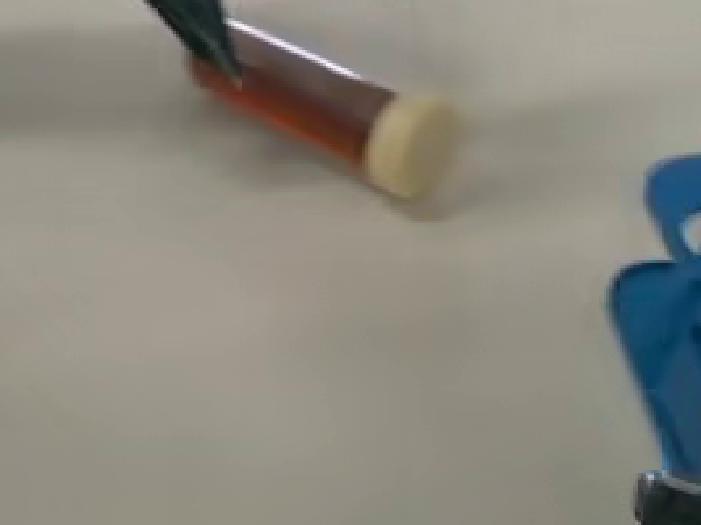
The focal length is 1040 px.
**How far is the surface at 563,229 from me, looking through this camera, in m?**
0.33 metres

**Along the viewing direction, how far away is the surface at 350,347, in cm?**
29 centimetres

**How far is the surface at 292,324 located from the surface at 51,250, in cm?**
8 centimetres

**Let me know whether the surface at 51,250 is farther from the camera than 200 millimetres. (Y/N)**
Y

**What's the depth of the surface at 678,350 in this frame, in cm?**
28 centimetres

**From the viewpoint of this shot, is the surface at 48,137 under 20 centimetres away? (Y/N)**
N

